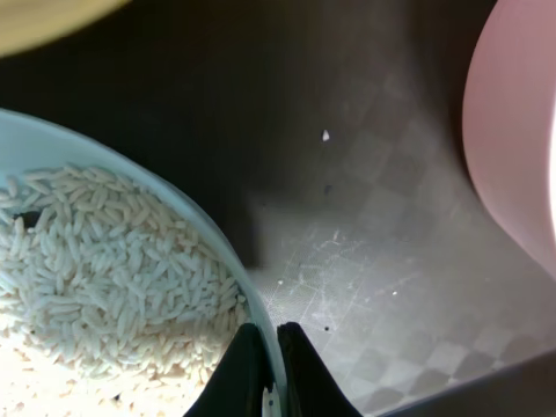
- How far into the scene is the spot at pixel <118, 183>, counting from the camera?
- Approximately 9.5 cm.
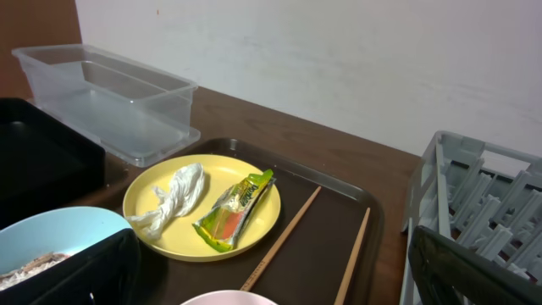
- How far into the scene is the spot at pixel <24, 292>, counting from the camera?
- Approximately 5.7 cm.
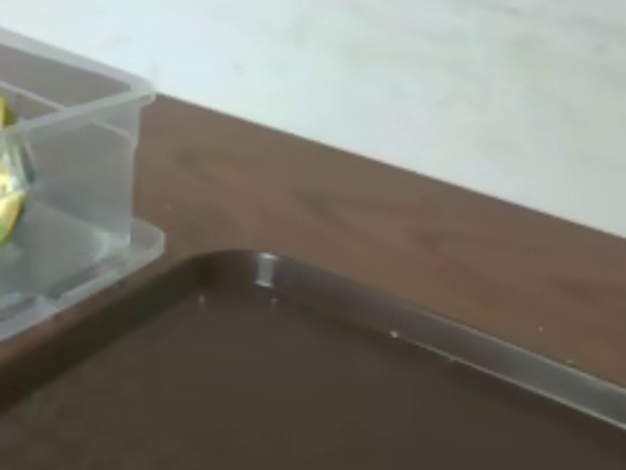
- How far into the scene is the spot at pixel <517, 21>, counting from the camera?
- Approximately 58.9 cm.
